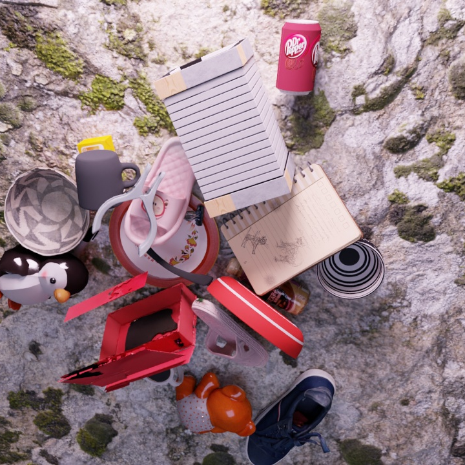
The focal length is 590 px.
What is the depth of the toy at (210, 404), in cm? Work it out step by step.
Edge pixels: (176, 406), (251, 406)
Real size ≈ 16.4 cm
Apparent size = 251 − 176 = 75 px
Distance = focal length × real size ÷ apparent size = 590 × 16.4 ÷ 75 = 129.0 cm
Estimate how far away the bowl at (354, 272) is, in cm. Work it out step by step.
Edge pixels: (324, 289), (382, 255)
Real size ≈ 12.4 cm
Apparent size = √((382 − 324)² + (289 − 255)²) = 67 px
Distance = focal length × real size ÷ apparent size = 590 × 12.4 ÷ 67 = 109.2 cm
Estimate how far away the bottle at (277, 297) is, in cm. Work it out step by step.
Edge pixels: (227, 264), (306, 304)
Real size ≈ 17.4 cm
Apparent size = √((306 − 227)² + (304 − 264)²) = 89 px
Distance = focal length × real size ÷ apparent size = 590 × 17.4 ÷ 89 = 115.3 cm
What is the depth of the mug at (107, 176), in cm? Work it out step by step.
Edge pixels: (75, 176), (140, 176)
Real size ≈ 12.1 cm
Apparent size = 140 − 75 = 65 px
Distance = focal length × real size ÷ apparent size = 590 × 12.1 ÷ 65 = 109.8 cm
